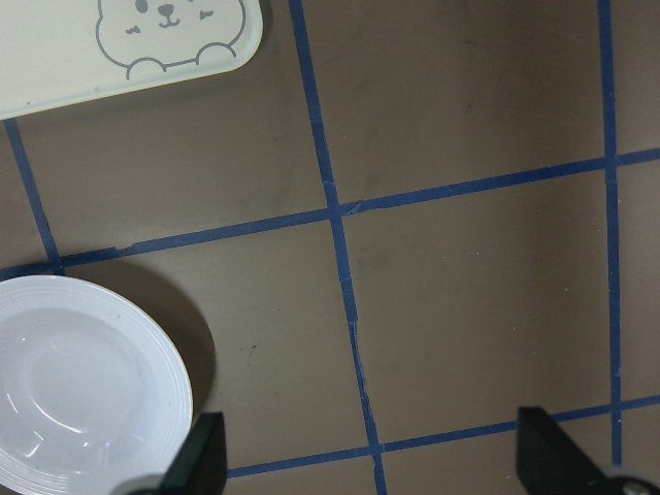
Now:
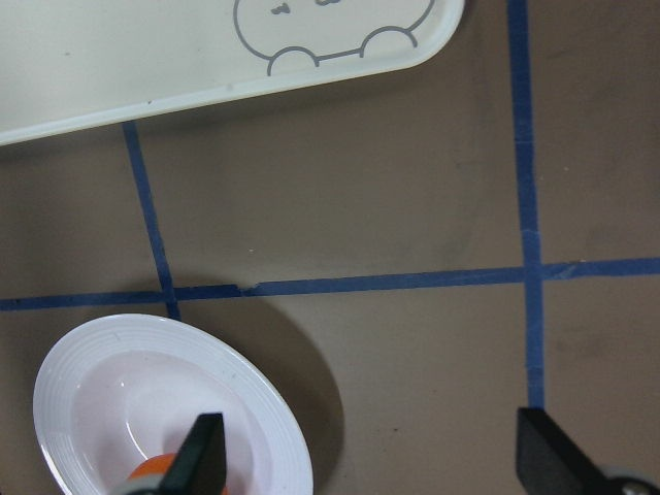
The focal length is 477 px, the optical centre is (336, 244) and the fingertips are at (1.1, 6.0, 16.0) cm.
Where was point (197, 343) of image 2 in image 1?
[84, 293]
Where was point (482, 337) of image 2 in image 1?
[307, 263]
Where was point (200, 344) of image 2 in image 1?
[87, 294]
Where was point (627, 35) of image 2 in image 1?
[370, 47]
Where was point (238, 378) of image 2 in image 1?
[122, 317]
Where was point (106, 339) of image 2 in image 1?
[2, 303]
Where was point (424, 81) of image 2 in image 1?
[243, 82]
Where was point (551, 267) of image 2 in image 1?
[345, 206]
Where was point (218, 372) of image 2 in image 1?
[104, 316]
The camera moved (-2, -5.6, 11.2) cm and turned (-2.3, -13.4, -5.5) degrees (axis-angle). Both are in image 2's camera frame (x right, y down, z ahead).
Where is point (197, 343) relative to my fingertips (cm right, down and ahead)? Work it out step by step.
Same point in image 1: (84, 293)
Lens distortion: small
Corrected for the turn = (84, 293) rotated by (2.3, 13.4, 5.5) degrees = (211, 253)
Parallax in y = 253 − 343 = -90 px
Pixels from centre = 253 − 244 = 9 px
Depth = (focal length × move down − pixels from centre × move ahead) ÷ parallax = (477 × (-5.6) − 9 × 11.2) ÷ (-90) = (-2671.2 − 100.8) ÷ (-90) = -2772 ÷ (-90) = 30.8 cm
Right of the camera = (x − centre x) × depth ÷ focal length = (197 − 336) × 30.8 ÷ 477 = -9.0 cm
Down from the camera = (y − centre y) × depth ÷ focal length = (343 − 244) × 30.8 ÷ 477 = 6.4 cm
From the fingertips = (right, down, depth) − fingertips = (-9.0, 6.4, 30.8) − (1.1, 6.0, 16.0) = (-10.1, 0.4, 14.8) cm
Between the fingers? no
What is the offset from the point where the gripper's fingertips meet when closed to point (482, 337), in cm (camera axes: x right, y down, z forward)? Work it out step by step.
Same point in image 1: (307, 263)
Lens distortion: small
Corrected for the turn = (307, 263) rotated by (2.3, 13.4, 5.5) degrees = (418, 246)
Parallax in y = 246 − 337 = -91 px
Pixels from centre = 246 − 244 = 2 px
Depth = (focal length × move down − pixels from centre × move ahead) ÷ parallax = (477 × (-5.6) − 2 × 11.2) ÷ (-91) = (-2671.2 − 22.4) ÷ (-91) = -2693.6 ÷ (-91) = 29.6 cm
Right of the camera = (x − centre x) × depth ÷ focal length = (482 − 336) × 29.6 ÷ 477 = 9.1 cm
Down from the camera = (y − centre y) × depth ÷ focal length = (337 − 244) × 29.6 ÷ 477 = 5.8 cm
From the fingertips = (right, down, depth) − fingertips = (9.1, 5.8, 29.6) − (1.1, 6.0, 16.0) = (8.0, -0.2, 13.6) cm
Between the fingers? no
